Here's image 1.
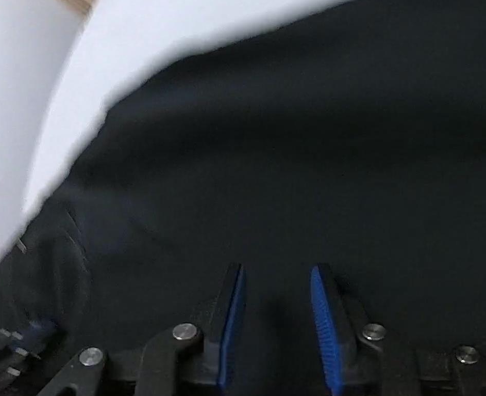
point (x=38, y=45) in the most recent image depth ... 153.9 cm
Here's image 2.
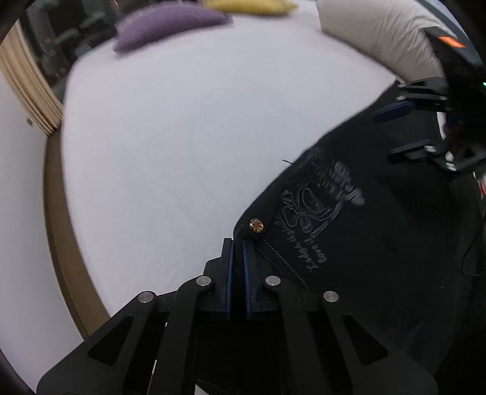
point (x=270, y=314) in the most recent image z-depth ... 6.2 cm
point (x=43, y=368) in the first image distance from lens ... 18.5 cm
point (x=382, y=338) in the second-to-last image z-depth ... 7.2 cm
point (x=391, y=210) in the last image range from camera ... 16.0 cm
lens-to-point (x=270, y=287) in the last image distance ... 7.0 cm
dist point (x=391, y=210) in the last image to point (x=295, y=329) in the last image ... 19.3 cm
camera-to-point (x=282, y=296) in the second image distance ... 6.4 cm
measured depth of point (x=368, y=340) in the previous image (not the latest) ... 7.2 cm
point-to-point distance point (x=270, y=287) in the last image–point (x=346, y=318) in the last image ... 3.4 cm
